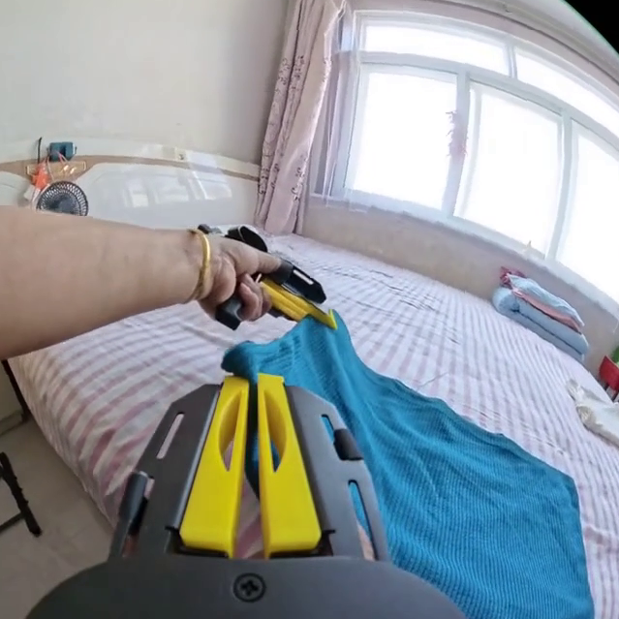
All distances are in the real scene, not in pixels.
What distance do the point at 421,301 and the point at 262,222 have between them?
1.768m

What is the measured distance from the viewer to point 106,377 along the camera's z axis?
367 mm

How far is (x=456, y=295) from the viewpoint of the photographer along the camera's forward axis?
1.728 m

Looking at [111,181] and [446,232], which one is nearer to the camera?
[111,181]

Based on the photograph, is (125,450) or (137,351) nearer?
(125,450)

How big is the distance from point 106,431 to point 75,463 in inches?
4.73

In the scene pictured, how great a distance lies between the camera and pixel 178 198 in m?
1.800

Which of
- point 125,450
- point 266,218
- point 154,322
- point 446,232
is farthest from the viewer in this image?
point 266,218

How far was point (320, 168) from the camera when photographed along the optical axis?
2549 mm

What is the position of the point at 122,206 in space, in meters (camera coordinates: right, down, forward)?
(-1.109, -0.718, 1.417)

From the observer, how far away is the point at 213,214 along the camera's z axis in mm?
2133

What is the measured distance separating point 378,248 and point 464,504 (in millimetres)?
2325

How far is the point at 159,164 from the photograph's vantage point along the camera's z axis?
159.9 centimetres

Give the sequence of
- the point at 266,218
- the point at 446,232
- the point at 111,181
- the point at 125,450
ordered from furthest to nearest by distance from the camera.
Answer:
the point at 266,218
the point at 446,232
the point at 111,181
the point at 125,450

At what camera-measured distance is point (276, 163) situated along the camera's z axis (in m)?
2.411

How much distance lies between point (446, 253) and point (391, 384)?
2.054 meters

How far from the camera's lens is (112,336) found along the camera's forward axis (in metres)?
0.486

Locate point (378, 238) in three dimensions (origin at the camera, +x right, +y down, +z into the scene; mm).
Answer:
(613, -632, 2416)

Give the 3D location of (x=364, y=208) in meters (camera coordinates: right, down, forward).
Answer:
(0.510, -0.908, 2.430)

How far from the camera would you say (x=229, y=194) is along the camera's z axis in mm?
2241

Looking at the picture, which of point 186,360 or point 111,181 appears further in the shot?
point 111,181

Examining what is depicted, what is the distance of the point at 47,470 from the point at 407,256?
111.95 inches

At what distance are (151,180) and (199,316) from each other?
147.5 centimetres
